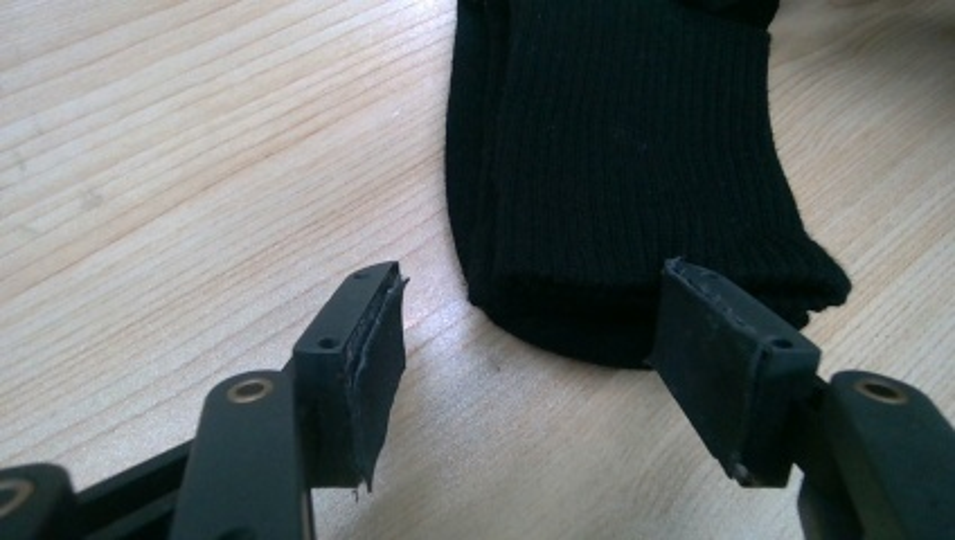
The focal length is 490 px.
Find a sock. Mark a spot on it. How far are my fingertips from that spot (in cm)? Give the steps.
Where the fingertips would meet: pixel (519, 302), depth ≈ 11.4 cm
Sock: pixel (616, 172), depth ≈ 11.9 cm
Ahead = object depth - fingertip depth = 11.9 - 11.4 = 0.5 cm
Right of the fingertips ≈ 2.4 cm
Down from the fingertips ≈ -3.1 cm
Straight-line distance = sqrt(ahead^2 + right^2 + down^2) = sqrt(0.5^2 + 2.4^2 + (-3.1)^2) = 4.0 cm
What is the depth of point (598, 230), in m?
0.105
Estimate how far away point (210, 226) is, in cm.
13.0
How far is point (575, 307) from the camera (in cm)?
10.0
